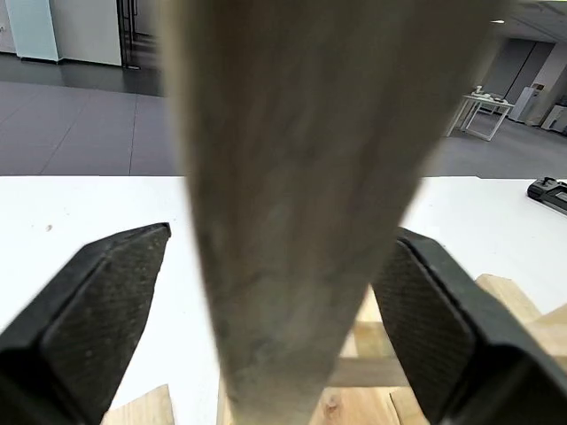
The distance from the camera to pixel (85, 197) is 36.9cm.
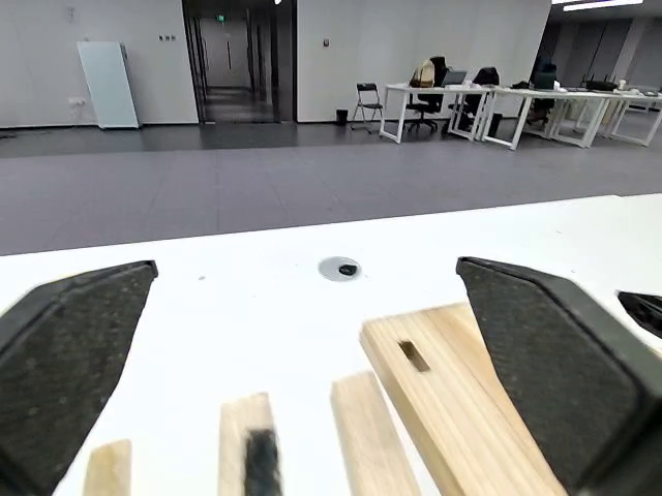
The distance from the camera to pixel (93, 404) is 7.2cm.
